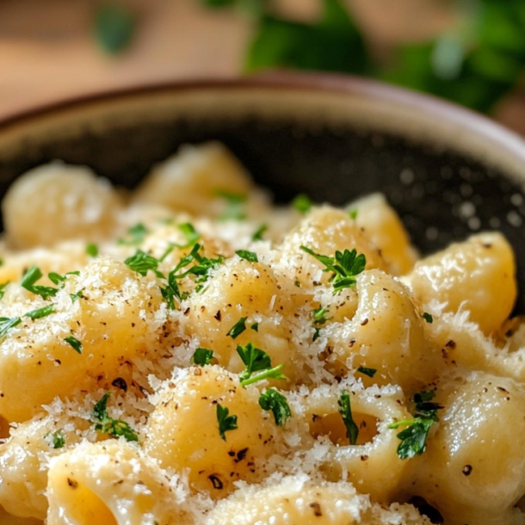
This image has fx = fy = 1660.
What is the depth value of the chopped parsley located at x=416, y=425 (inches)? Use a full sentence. The estimated depth of the chopped parsley located at x=416, y=425 from the camera is 12.1 in.
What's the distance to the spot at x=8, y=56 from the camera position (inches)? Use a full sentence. The depth at the spot at x=8, y=56 is 23.7 in.
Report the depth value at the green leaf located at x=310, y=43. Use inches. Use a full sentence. The green leaf located at x=310, y=43 has a depth from the camera of 19.8 in.
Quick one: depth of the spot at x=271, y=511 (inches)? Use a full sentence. The camera is separated from the spot at x=271, y=511 by 11.6 in.
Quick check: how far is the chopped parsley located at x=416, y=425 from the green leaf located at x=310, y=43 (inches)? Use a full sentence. The estimated distance from the green leaf located at x=310, y=43 to the chopped parsley located at x=416, y=425 is 8.8 in.
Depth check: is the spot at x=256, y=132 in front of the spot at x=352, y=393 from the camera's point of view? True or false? false
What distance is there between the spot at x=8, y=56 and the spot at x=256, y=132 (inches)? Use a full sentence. From the spot at x=8, y=56 to the spot at x=256, y=132 it is 8.4 in.
